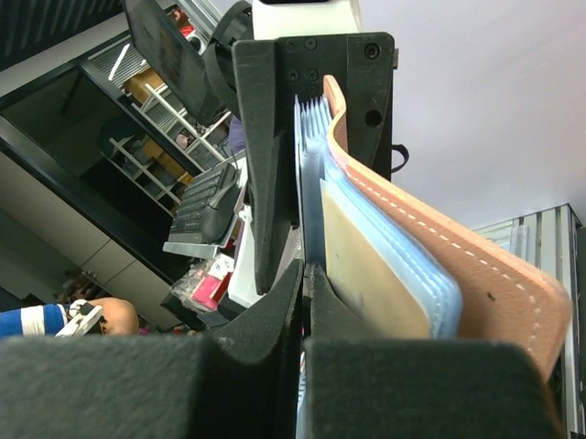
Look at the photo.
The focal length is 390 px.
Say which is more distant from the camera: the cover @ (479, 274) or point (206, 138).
point (206, 138)

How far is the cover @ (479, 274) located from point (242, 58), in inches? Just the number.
6.1

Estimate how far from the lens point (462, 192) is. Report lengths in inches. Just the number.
26.4

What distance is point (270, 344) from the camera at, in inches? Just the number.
2.9

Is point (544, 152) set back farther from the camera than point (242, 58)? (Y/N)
Y

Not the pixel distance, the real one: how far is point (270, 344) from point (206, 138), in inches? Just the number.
172.3

